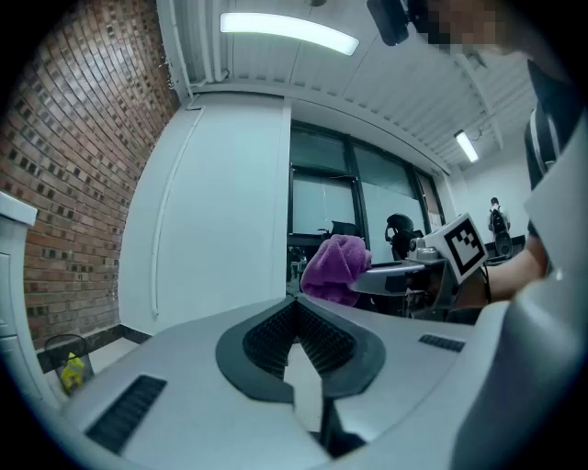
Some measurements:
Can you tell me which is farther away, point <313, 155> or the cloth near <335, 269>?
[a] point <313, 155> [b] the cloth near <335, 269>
[a] point <313, 155>
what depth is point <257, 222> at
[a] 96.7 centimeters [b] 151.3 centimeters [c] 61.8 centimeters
[a] 96.7 centimeters
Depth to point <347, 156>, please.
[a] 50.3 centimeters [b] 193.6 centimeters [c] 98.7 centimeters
[b] 193.6 centimeters
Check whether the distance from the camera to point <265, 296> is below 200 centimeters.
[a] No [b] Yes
[b] Yes
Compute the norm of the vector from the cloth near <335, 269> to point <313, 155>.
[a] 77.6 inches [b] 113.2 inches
[a] 77.6 inches
